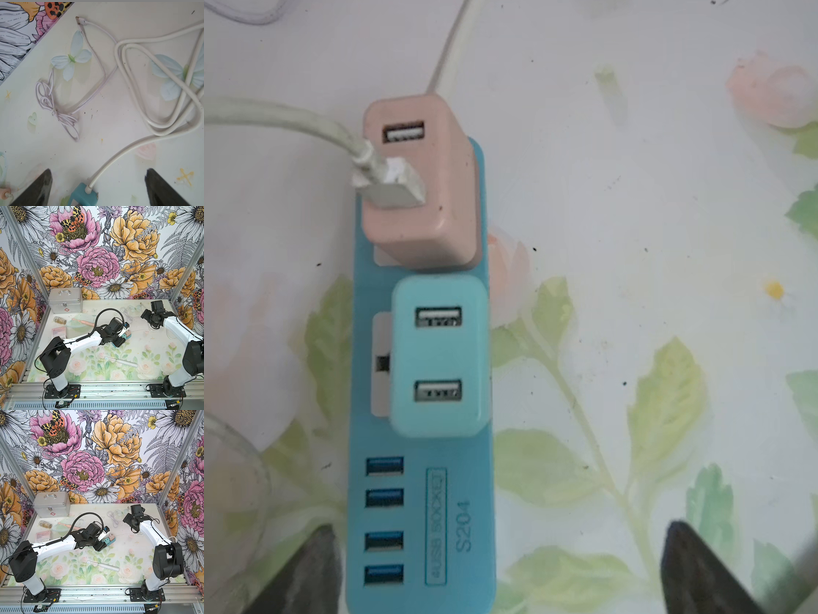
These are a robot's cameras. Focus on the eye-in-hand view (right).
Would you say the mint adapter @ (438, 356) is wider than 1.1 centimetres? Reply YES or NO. YES.
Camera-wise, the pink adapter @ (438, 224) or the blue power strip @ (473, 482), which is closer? The pink adapter.
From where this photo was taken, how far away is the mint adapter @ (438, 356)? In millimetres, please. 130 millimetres.
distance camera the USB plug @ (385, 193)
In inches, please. 5 inches.
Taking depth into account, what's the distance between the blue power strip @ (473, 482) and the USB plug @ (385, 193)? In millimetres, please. 96 millimetres.
